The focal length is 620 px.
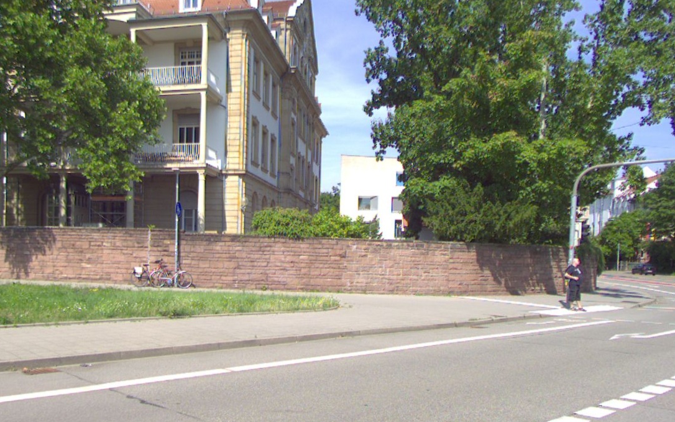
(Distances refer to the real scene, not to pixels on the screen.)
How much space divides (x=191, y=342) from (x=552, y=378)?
5.54 m

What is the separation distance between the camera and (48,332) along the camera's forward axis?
33.5 ft

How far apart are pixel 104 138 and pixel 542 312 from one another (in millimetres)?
17993

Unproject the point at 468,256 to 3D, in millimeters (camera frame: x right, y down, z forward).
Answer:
(5647, 1998, 28676)

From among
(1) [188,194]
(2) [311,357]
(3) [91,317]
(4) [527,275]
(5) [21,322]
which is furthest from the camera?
(1) [188,194]

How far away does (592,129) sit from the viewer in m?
31.2

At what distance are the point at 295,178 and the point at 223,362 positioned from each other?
43.7 m

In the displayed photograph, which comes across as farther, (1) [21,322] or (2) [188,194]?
(2) [188,194]

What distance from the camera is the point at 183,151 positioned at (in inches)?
1397

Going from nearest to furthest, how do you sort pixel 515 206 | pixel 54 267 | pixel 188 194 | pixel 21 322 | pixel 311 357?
pixel 311 357
pixel 21 322
pixel 54 267
pixel 515 206
pixel 188 194

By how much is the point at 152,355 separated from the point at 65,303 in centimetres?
548

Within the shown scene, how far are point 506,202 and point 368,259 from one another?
6964mm

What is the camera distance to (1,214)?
35682 millimetres

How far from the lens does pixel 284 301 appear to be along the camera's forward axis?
17496 mm

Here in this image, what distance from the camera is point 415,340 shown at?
1277 cm

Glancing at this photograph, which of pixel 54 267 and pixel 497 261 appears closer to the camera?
pixel 54 267

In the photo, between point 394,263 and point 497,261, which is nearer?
point 394,263

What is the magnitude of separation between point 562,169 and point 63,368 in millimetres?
28262

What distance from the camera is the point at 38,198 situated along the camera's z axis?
38.6 m

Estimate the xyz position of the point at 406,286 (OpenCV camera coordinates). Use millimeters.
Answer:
(2878, 3097, 27093)

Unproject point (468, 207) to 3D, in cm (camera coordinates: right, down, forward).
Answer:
(560, -9, 2854)

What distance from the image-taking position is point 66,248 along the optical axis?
2446cm

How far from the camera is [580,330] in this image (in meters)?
16.1
